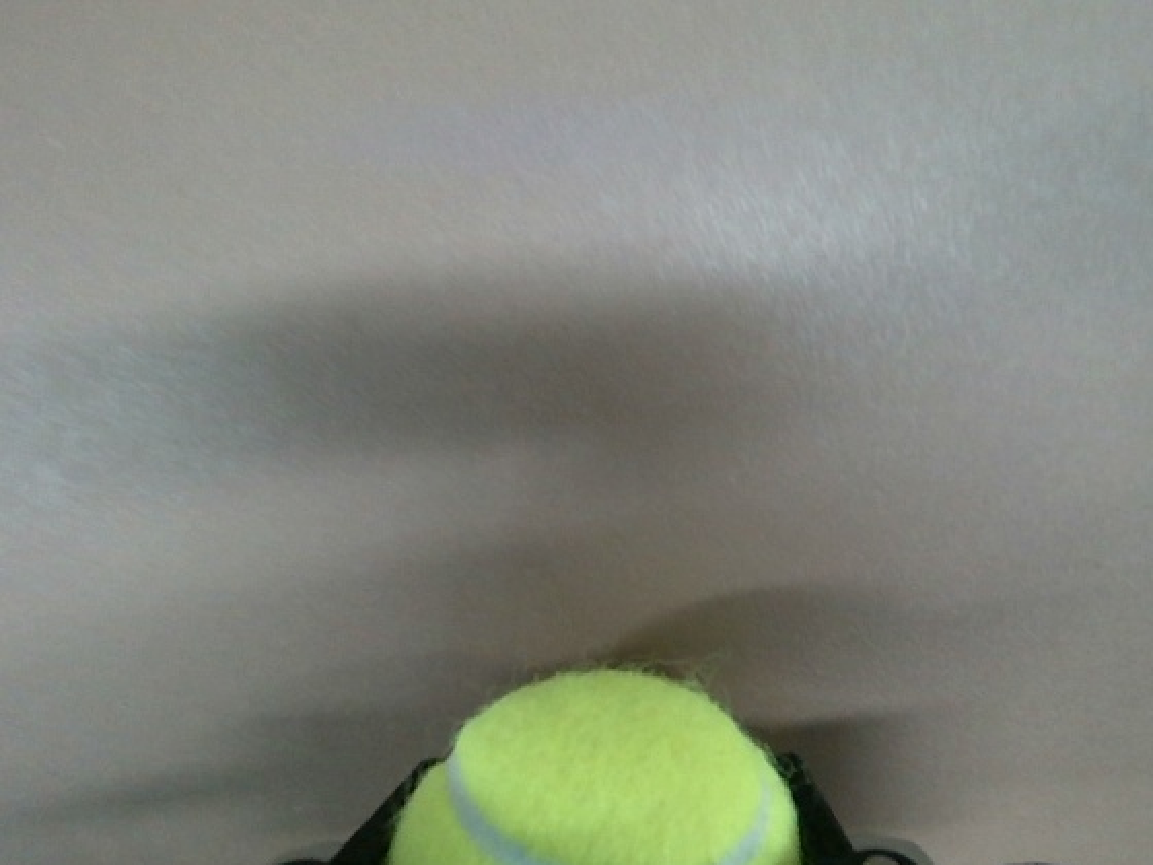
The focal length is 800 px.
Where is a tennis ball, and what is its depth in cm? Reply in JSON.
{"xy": [598, 839], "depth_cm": 10.3}
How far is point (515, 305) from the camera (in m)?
0.137
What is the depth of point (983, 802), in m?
0.156
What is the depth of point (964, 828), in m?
0.158
